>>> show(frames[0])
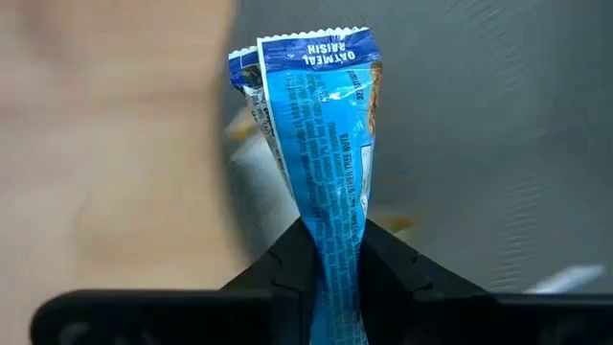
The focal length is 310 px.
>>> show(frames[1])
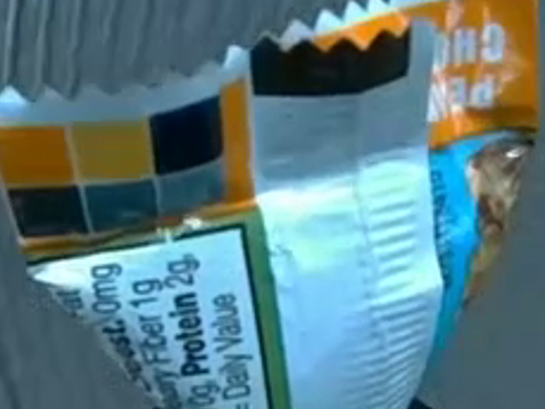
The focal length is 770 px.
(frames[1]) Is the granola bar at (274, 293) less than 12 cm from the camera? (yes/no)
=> yes
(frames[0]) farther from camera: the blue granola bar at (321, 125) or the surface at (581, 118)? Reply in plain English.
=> Probably the surface at (581, 118).
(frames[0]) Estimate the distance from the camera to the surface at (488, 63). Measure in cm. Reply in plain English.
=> Maybe 17.6 cm.
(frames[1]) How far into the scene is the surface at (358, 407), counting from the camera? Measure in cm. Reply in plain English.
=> It's about 7.1 cm away.
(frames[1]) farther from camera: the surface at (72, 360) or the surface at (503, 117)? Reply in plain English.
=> It would be the surface at (72, 360).
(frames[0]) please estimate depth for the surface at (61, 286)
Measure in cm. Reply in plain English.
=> 15.4 cm from the camera.
